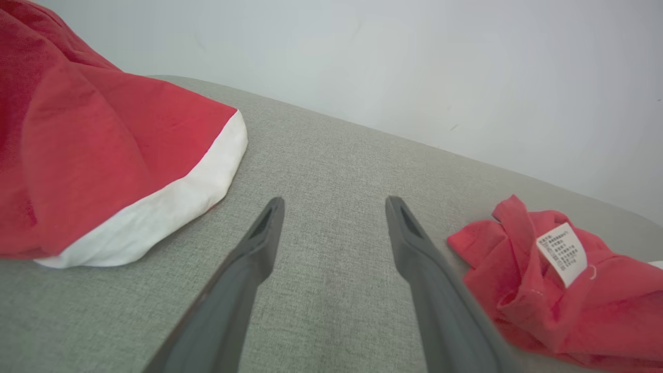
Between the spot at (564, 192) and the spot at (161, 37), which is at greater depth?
The spot at (161, 37)
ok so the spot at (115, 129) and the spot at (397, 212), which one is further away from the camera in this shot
The spot at (115, 129)
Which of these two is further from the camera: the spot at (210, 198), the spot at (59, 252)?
The spot at (210, 198)
